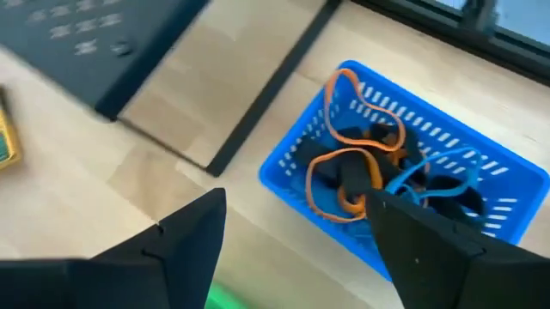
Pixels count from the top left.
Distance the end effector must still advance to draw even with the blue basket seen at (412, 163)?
Roughly 8.8 centimetres.

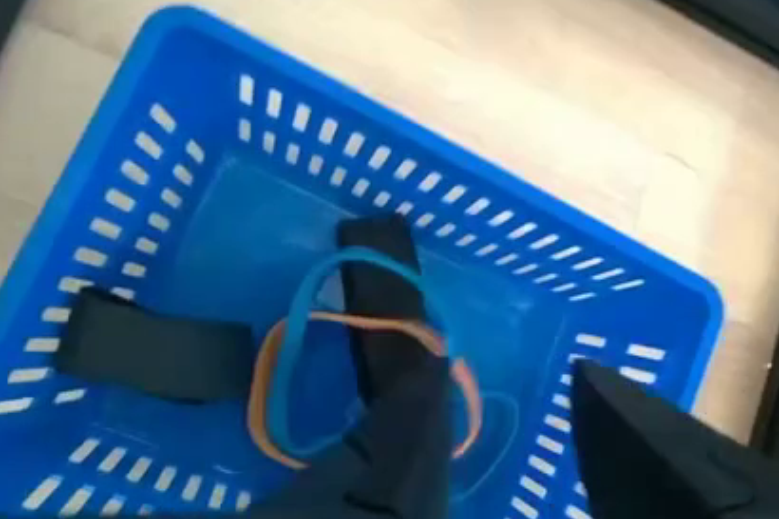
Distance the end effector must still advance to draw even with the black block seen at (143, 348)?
Roughly 2.9 centimetres.

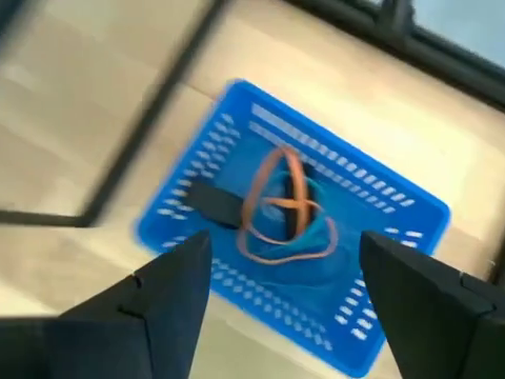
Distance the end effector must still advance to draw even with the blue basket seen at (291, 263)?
Roughly 11.1 centimetres.

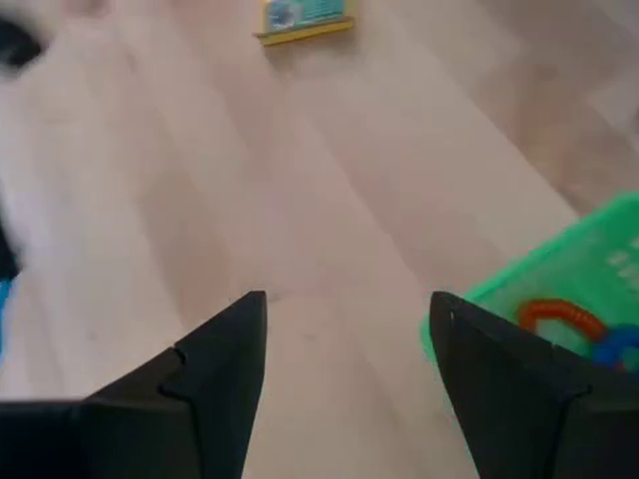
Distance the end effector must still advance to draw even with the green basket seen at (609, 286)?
Roughly 10.0 centimetres.

